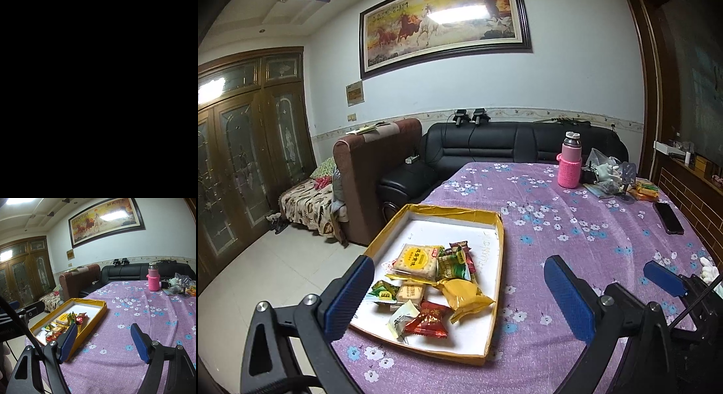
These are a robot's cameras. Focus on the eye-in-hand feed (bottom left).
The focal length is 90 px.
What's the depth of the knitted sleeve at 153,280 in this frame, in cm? approximately 49.3cm
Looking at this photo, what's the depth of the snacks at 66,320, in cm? approximately 35.1cm
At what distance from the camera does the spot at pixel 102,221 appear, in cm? approximately 154.9cm
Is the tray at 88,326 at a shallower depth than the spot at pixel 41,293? yep
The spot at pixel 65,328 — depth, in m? approximately 0.341m
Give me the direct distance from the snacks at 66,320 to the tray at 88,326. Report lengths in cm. approximately 11.4cm
